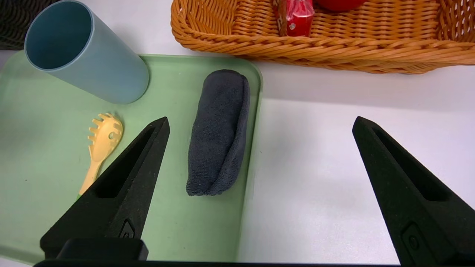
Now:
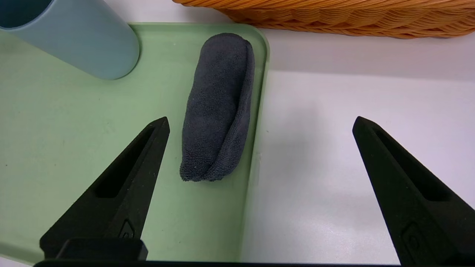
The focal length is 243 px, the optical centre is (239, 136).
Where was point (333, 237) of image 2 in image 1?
[316, 243]
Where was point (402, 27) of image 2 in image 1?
[373, 66]
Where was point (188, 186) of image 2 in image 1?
[193, 199]
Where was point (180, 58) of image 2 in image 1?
[185, 86]
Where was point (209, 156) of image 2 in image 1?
[211, 175]
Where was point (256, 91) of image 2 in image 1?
[251, 117]
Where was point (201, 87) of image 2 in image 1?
[205, 116]
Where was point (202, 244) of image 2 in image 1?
[204, 251]
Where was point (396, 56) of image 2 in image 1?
[370, 88]
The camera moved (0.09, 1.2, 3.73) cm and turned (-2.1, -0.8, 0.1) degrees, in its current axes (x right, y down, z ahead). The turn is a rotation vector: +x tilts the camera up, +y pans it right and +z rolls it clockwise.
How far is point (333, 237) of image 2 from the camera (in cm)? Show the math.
Same point in image 1: (316, 243)
Lens distortion: small
Without the rotation = (316, 243) rotated by (2.1, 0.8, -0.1) degrees = (319, 233)
Parallax in x = 319 - 333 = -14 px
Pixels from centre = 319 - 239 = 80 px
Depth = (focal length * move right - pixels from centre * move ahead) / parallax = (243 * 0.09 - 80 * 3.73) / (-14) = (21.87 - 298.4) / (-14) = -276.53 / (-14) = 19.8 cm
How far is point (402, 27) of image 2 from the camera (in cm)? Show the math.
Same point in image 1: (373, 66)
Lens distortion: small
Without the rotation = (373, 66) rotated by (2.1, 0.8, -0.1) degrees = (379, 55)
Parallax in y = 55 - 27 = 28 px
Pixels from centre = 55 - 136 = -81 px
Depth = (focal length * move down - pixels from centre * move ahead) / parallax = (243 * 1.2 - (-81) * 3.73) / 28 = (291.6 - (-302.13)) / 28 = 593.73 / 28 = 21.2 cm
